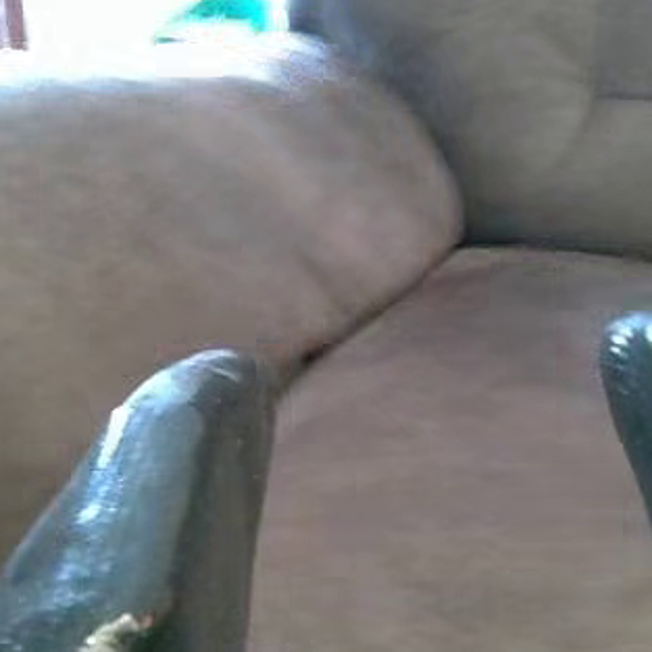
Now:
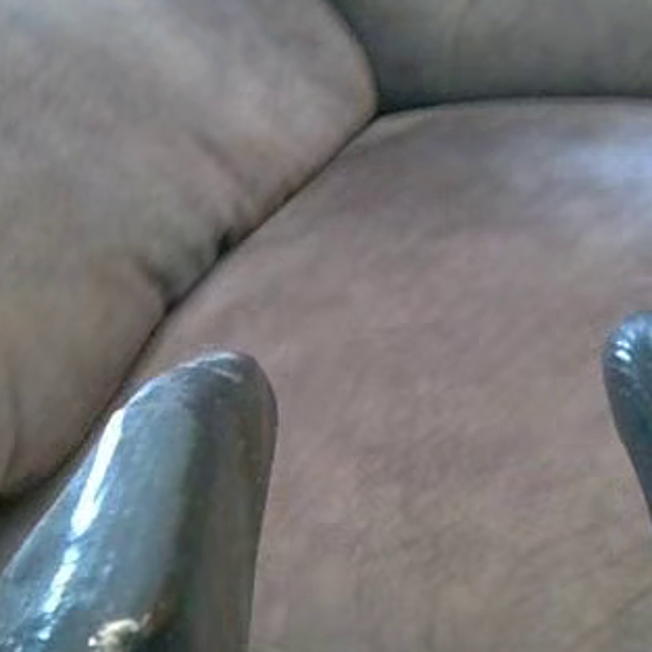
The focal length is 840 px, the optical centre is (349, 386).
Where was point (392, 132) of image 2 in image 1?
[474, 267]
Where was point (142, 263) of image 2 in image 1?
hidden
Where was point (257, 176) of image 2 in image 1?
[349, 297]
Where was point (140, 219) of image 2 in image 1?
[245, 332]
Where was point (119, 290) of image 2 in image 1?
hidden
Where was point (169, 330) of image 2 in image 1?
hidden
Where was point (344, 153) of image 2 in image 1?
[426, 281]
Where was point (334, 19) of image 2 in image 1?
[433, 155]
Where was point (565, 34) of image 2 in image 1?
[645, 203]
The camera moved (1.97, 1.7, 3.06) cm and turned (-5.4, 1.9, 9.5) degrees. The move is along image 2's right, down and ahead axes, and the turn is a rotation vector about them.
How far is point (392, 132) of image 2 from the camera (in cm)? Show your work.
Same point in image 1: (474, 267)
Lens distortion: small
With the camera's turn undone = (474, 267) rotated by (5.4, -1.9, -9.5) degrees = (420, 169)
Shift in y = 169 - 132 = 37 px
Pixels from centre = 169 - 386 = -217 px
Depth = (focal length * move down - pixels from centre * move ahead) / shift = (840 * 1.7 - (-217) * 3.06) / 37 = (1428 - (-664.02)) / 37 = 2092.02 / 37 = 56.5 cm
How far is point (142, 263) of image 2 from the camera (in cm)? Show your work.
Same point in image 1: hidden, so can't triangulate
Estimated depth ≈ 33.8 cm
